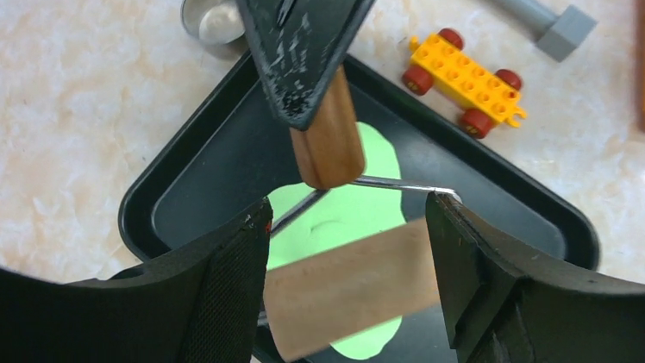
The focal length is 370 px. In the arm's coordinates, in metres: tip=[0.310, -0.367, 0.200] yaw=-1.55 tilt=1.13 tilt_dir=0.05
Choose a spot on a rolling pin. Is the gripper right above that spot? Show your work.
Rolling pin: pixel (364, 283)
Spot straight below the gripper: (367, 230)
Offset right in the picture ≈ 0.003 m
Offset up in the picture ≈ -0.031 m
Picture right, in the arm's axes = (cos(yaw), sin(yaw)) = (cos(-1.55), sin(-1.55)) = (0.021, -1.000)
Picture up, in the arm's axes = (-sin(yaw), cos(yaw)) = (1.000, 0.021)
Move = offset right × picture right + offset up × picture up = 0.003 × (0.021, -1.000) + (-0.031) × (1.000, 0.021) = (-0.031, -0.004) m
Goal = tip + move = (0.310, -0.367) + (-0.031, -0.004) = (0.279, -0.371) m
Distance to move = √((-0.031)² + (-0.004)²) = 0.031 m
Lined up (within 0.02 m)? 0.031 ≥ 0.02, so no
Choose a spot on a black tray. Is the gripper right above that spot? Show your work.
Black tray: pixel (224, 162)
Spot straight below the gripper: (367, 230)
Offset right in the picture ≈ -0.128 m
Offset up in the picture ≈ 0.060 m
Picture right, in the arm's axes = (cos(yaw), sin(yaw)) = (cos(-1.55), sin(-1.55)) = (0.021, -1.000)
Picture up, in the arm's axes = (-sin(yaw), cos(yaw)) = (1.000, 0.021)
Move = offset right × picture right + offset up × picture up = -0.128 × (0.021, -1.000) + 0.060 × (1.000, 0.021) = (0.057, 0.129) m
Goal = tip + move = (0.310, -0.367) + (0.057, 0.129) = (0.367, -0.238) m
Distance to move = √(0.057² + 0.129²) = 0.141 m
Lined up (within 0.02 m)? 0.141 ≥ 0.02, so no
